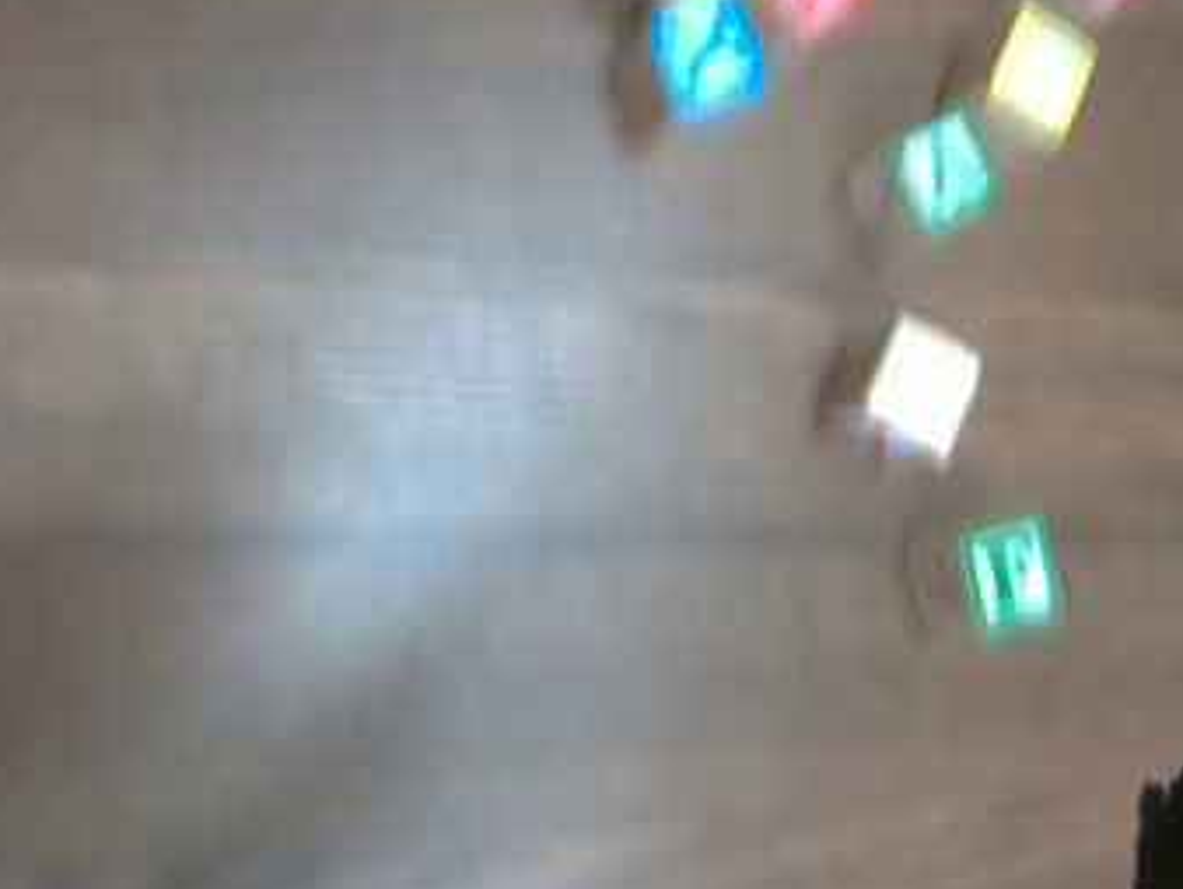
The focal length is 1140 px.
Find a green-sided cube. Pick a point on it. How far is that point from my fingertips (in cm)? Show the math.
Where the fingertips would meet: pixel (532, 822), depth: about 9.5 cm
Green-sided cube: pixel (1016, 593), depth: about 33.4 cm
Ahead = object depth - fingertip depth = 33.4 - 9.5 = 23.9 cm
Right of the fingertips: about 14.0 cm
Down from the fingertips: about 1.7 cm
Distance = sqrt(ahead^2 + right^2 + down^2) = sqrt(23.9^2 + 14.0^2 + 1.7^2) = 27.8 cm
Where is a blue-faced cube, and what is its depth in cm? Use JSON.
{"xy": [715, 71], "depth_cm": 32.5}
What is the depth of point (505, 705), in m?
0.324
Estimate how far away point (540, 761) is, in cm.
32.5
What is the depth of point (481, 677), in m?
0.323
